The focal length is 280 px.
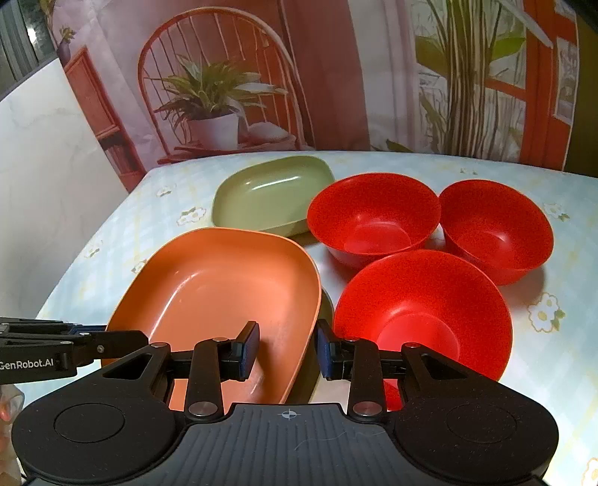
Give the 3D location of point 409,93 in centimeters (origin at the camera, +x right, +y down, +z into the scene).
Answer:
(20.3, -27.9, 36.8)

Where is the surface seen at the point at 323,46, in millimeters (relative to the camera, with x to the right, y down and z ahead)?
(61, -356, 358)

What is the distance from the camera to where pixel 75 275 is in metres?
0.38

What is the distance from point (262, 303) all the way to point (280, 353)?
1.52 inches

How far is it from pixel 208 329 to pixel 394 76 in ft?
1.48

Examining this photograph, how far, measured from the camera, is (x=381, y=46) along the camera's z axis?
32.3cm

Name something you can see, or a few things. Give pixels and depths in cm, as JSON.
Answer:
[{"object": "empty orange plate", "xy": [224, 295], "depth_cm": 18.6}]

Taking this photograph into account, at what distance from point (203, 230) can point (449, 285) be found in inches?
7.30

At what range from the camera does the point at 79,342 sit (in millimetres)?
128

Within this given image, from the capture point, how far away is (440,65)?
11.99 inches

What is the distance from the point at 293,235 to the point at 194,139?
0.48 metres

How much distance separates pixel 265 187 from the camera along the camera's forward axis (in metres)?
0.38

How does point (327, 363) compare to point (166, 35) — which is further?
point (166, 35)

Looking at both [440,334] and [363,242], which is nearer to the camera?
[440,334]

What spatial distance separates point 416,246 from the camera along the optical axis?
0.19 m

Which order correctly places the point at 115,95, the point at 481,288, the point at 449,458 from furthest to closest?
the point at 115,95, the point at 481,288, the point at 449,458

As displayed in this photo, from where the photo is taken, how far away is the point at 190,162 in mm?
557

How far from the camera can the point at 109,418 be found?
0.05 m
